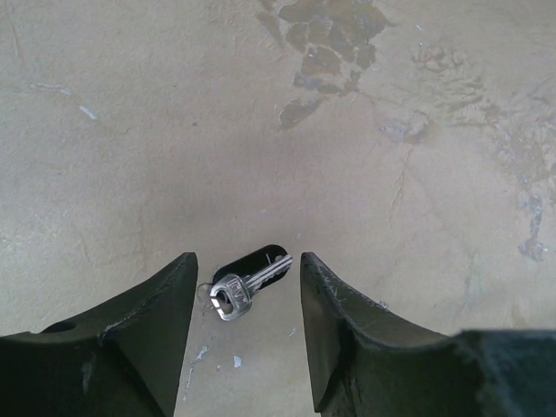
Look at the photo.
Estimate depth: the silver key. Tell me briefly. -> Estimated at 0.202 meters.
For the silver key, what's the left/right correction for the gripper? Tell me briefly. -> It's 0.009 meters to the left.
